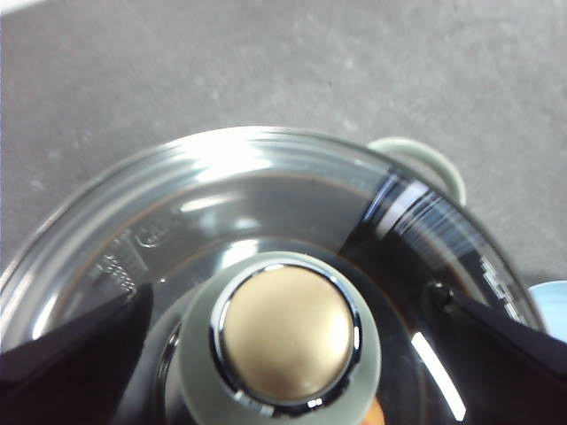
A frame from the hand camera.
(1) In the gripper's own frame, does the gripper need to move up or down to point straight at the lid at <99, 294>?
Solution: down
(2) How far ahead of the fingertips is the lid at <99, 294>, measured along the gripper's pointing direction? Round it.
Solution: about 5cm
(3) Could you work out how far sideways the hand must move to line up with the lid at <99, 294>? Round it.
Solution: left 9cm
